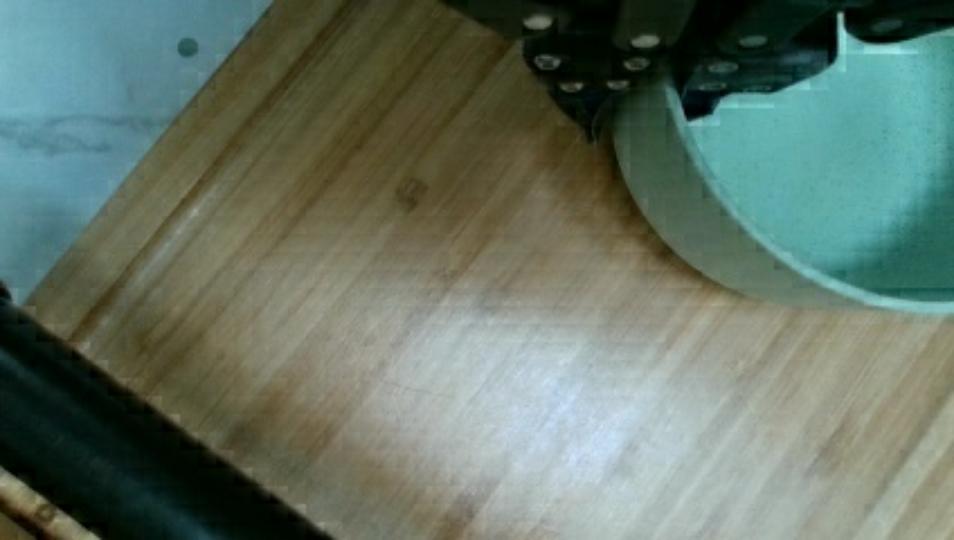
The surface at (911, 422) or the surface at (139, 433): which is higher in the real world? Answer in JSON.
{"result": "surface at (139, 433)"}
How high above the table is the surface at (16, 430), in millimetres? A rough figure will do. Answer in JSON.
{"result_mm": 71}
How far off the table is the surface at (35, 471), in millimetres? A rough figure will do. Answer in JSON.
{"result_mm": 70}
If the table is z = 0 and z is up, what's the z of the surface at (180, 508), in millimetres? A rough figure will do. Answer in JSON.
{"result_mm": 70}
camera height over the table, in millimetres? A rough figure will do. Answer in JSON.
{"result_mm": 192}
